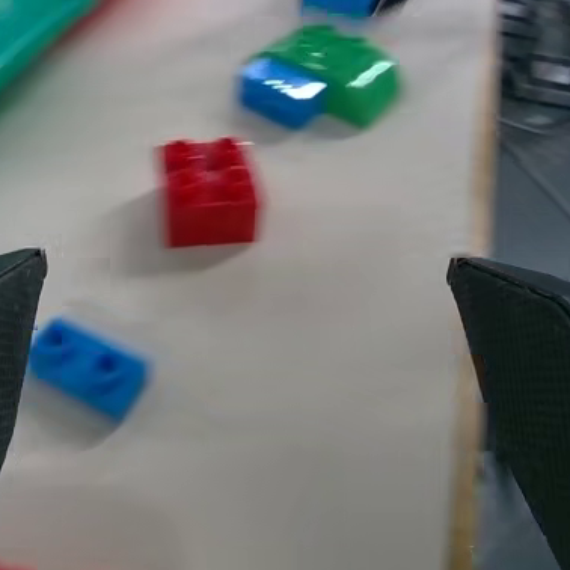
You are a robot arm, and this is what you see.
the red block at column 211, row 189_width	3.2 centimetres
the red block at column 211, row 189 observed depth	19.7 centimetres
